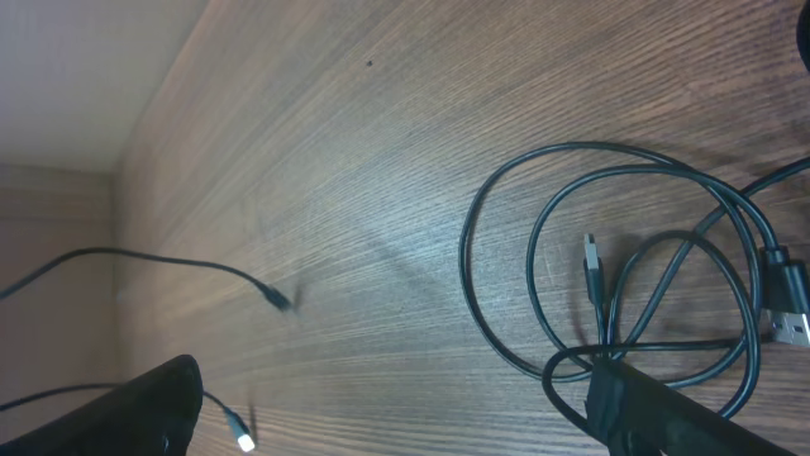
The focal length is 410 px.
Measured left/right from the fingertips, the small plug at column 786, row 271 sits 5 in right.
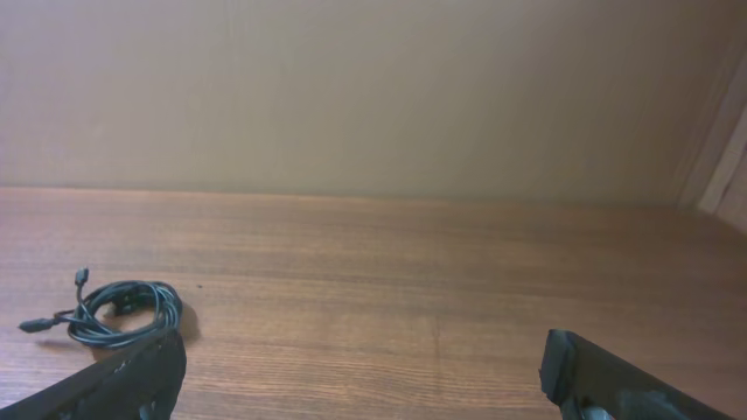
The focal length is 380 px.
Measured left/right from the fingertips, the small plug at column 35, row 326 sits 12 in left.
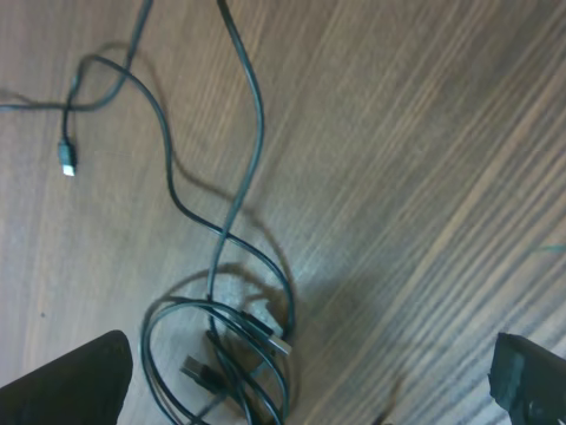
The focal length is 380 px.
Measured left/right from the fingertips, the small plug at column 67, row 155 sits 7 in left.
